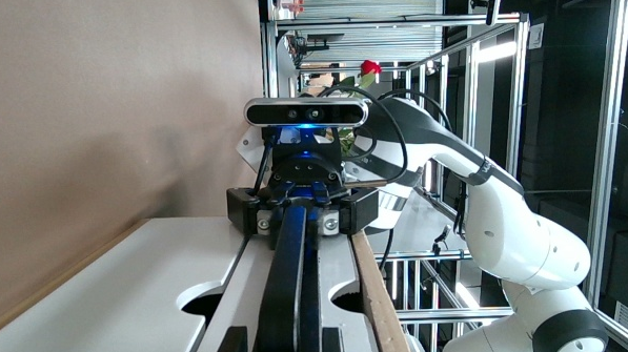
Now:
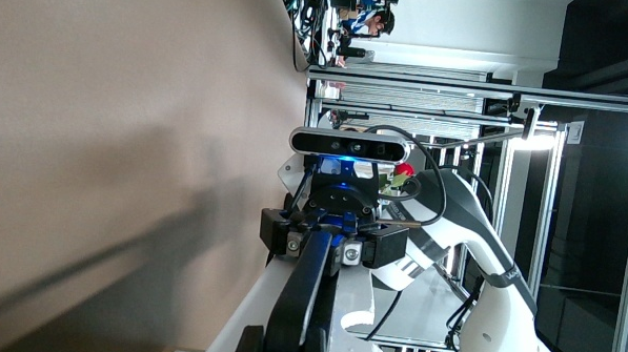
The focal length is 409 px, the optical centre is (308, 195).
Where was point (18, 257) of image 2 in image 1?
out of view
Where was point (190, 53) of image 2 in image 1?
out of view
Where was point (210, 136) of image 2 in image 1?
out of view
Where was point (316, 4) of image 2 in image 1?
out of view
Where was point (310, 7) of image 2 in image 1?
out of view
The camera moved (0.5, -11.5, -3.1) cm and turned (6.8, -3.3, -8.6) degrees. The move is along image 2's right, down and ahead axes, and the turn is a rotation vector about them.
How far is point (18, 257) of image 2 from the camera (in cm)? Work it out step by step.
Match in image 1: out of view, so can't triangulate
Depth by eye: about 22.1 cm
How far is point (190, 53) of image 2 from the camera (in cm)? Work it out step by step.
Match in image 1: out of view, so can't triangulate
Depth by eye: about 41.9 cm
